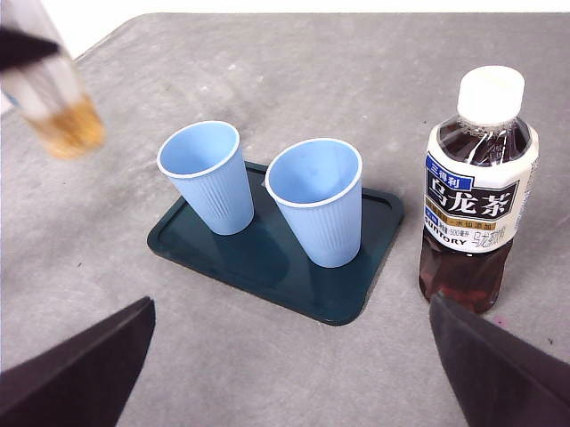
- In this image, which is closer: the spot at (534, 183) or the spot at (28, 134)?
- I'd say the spot at (534, 183).
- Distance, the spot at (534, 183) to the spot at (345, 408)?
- They're about 0.291 m apart.
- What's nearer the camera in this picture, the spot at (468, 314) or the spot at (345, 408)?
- I'd say the spot at (468, 314).
